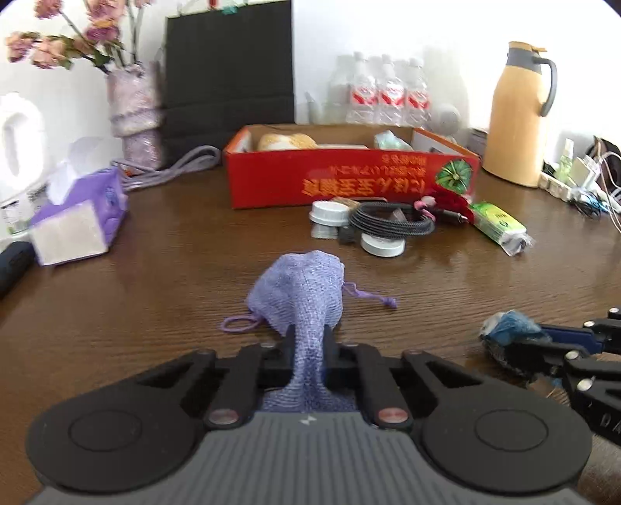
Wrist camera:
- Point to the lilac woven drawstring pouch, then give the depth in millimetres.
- 300,289, 145 mm
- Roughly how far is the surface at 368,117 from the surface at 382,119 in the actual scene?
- It comes to 32 mm.
